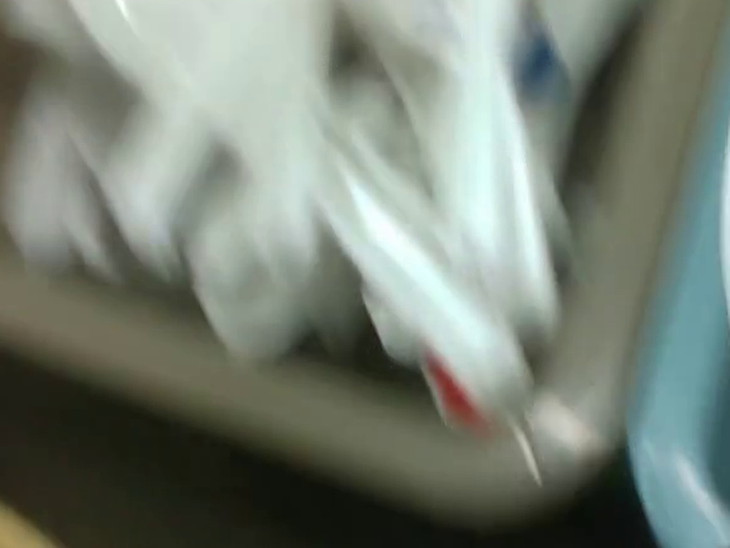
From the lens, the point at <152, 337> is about 0.258 m away.
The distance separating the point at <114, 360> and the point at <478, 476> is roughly 0.084 m.
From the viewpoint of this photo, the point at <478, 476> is 0.239 m away.
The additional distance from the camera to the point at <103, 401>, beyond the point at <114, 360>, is 0.091 m.
